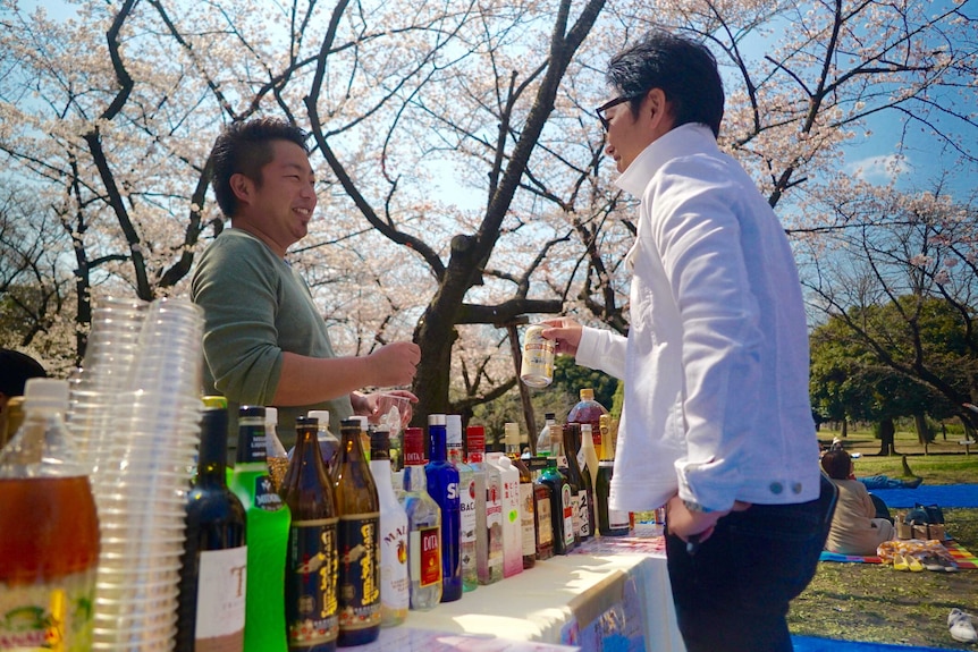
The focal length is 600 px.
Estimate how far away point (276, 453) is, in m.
1.173
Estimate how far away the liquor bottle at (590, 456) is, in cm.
225.6
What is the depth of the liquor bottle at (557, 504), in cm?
186.7
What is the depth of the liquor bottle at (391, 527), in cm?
110.9
